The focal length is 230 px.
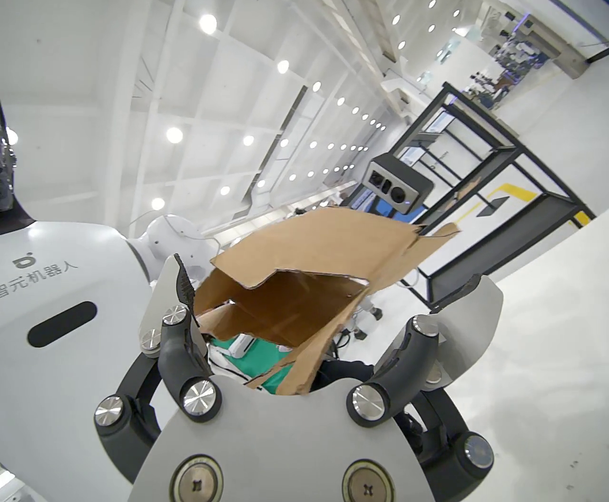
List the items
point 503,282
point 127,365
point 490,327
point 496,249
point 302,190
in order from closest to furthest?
point 490,327
point 127,365
point 503,282
point 496,249
point 302,190

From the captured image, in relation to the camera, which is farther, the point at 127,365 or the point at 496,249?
the point at 496,249

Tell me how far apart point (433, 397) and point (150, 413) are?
0.10 meters

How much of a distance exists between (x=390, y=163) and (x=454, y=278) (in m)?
1.06

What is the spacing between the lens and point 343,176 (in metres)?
5.96

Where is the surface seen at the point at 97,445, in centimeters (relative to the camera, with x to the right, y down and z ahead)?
(-20.6, 21.1, 22.9)

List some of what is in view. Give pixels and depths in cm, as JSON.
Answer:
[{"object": "black metal rack", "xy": [499, 157], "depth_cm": 87.3}]

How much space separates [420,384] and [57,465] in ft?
1.18

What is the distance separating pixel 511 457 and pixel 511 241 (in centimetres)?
101.8

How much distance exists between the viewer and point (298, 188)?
5.94 m

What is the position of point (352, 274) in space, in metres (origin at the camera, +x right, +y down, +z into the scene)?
(0.036, 0.015, 0.132)

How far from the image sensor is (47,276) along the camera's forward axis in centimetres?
23.7

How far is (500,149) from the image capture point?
36.79 inches

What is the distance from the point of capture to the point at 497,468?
203 millimetres

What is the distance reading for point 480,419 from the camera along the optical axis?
257 millimetres

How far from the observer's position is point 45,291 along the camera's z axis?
0.23 m

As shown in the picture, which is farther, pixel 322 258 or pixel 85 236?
pixel 85 236

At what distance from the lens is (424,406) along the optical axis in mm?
79
